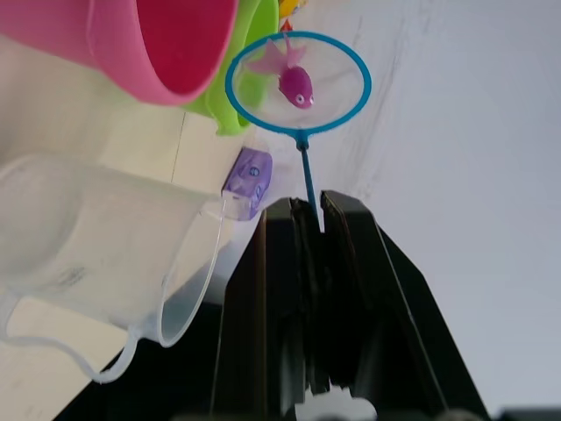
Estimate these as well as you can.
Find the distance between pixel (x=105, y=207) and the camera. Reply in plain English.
Seen from the camera, pixel (x=105, y=207) lies at a depth of 6.4 inches.
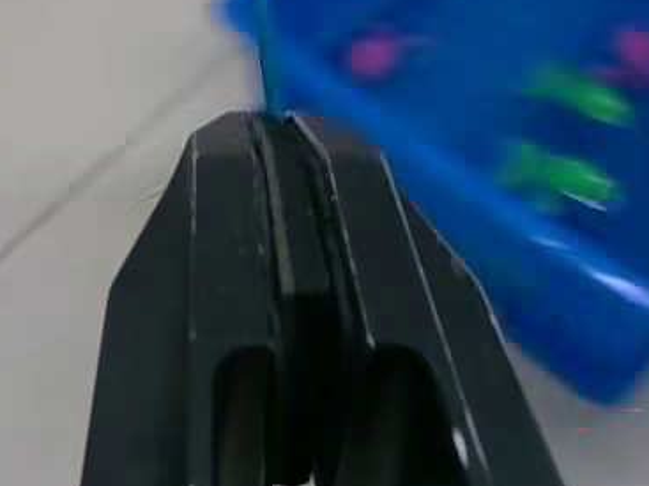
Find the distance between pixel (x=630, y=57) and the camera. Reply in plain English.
Seen from the camera, pixel (x=630, y=57) lies at a depth of 12.2 inches.
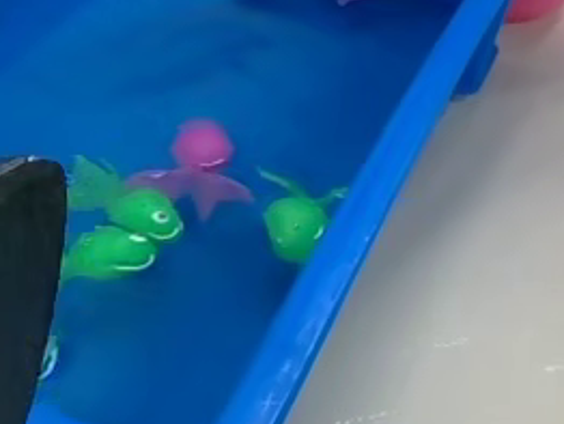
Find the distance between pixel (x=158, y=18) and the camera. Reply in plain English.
Seen from the camera, pixel (x=158, y=18) lies at a depth of 12.5 inches.
